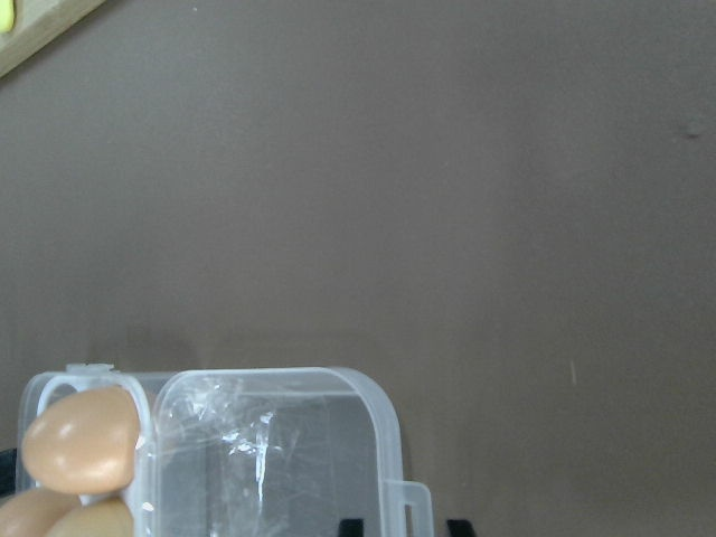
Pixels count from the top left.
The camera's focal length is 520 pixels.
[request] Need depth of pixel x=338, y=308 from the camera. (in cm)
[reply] 20.6 centimeters.
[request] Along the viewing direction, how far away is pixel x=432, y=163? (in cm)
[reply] 18.8 centimeters.
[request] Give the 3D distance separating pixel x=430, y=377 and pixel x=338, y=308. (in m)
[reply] 0.047 meters.
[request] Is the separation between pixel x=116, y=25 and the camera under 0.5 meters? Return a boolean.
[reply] True
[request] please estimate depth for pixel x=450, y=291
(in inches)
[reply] 7.1 inches.
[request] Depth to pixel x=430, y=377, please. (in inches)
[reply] 7.1 inches.
